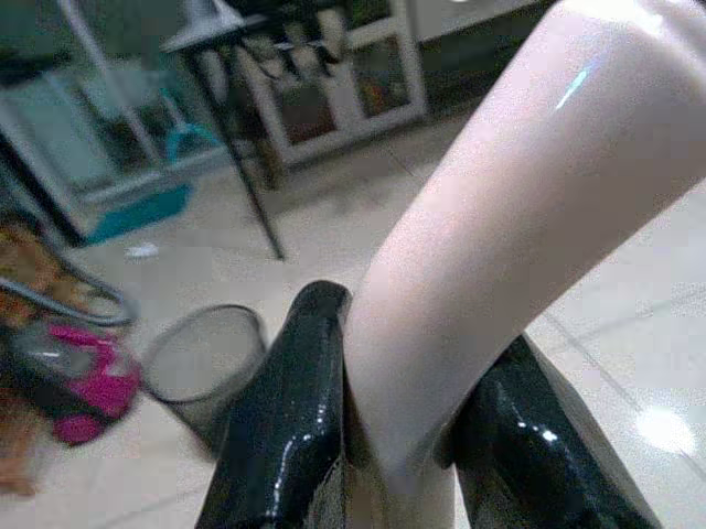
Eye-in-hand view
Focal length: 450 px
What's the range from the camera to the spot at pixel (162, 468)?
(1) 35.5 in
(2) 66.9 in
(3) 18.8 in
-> 1
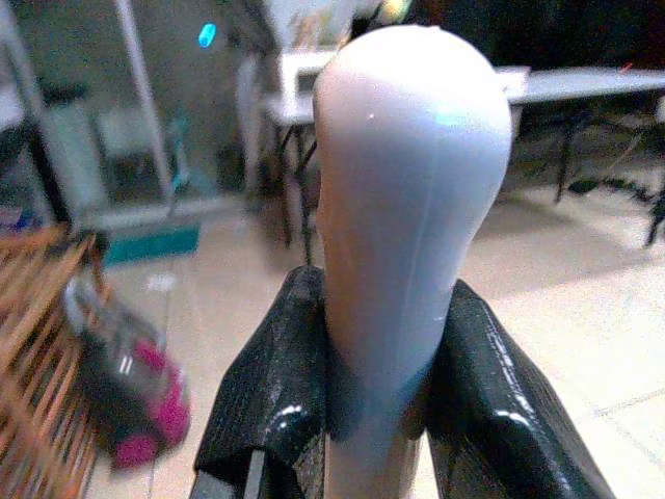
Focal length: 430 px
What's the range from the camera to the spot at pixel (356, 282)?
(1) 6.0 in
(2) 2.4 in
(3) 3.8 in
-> 2
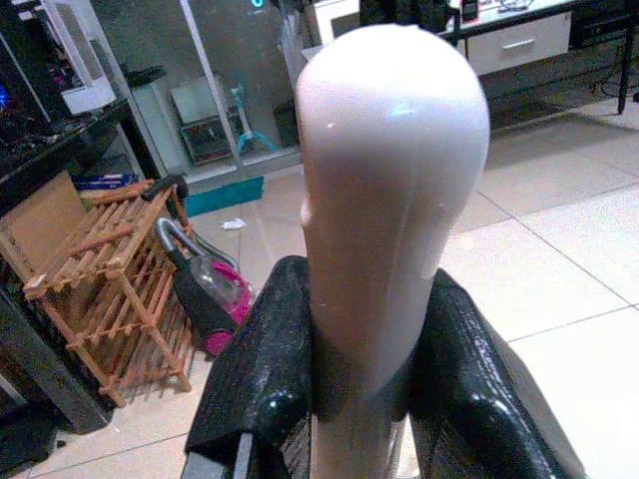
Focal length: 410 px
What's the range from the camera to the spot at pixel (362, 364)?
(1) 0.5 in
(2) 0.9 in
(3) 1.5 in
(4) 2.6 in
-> 4
